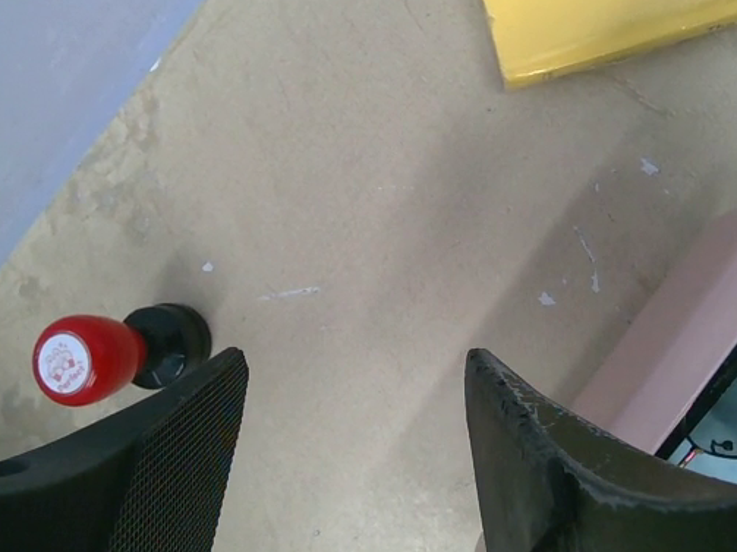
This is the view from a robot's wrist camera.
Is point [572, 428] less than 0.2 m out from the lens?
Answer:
yes
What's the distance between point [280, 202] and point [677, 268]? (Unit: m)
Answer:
roughly 0.180 m
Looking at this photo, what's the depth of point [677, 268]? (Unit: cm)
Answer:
I'd say 22.4 cm.
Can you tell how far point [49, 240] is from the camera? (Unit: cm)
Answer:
Roughly 31.4 cm from the viewpoint.
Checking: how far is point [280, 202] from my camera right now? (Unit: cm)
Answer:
Somewhere near 28.1 cm.
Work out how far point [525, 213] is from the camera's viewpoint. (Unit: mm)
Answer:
Looks like 252 mm.
